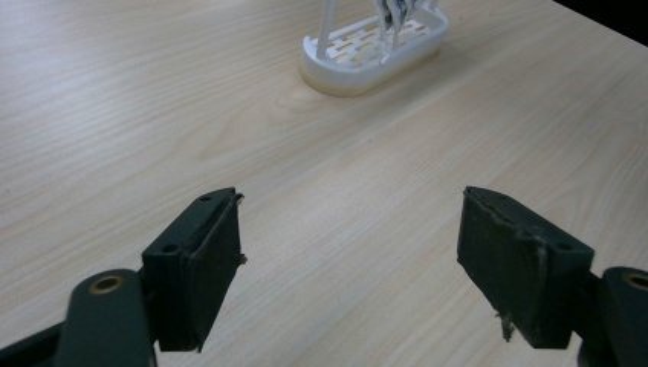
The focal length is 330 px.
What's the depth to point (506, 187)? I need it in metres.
0.243 m.
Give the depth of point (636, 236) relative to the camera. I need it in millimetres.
233 mm.
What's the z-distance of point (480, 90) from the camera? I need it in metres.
0.311 m.
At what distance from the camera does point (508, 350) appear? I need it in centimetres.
17.4 cm.
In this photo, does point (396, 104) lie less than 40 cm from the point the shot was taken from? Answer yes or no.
Yes.
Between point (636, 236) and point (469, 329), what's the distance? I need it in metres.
0.158 m.
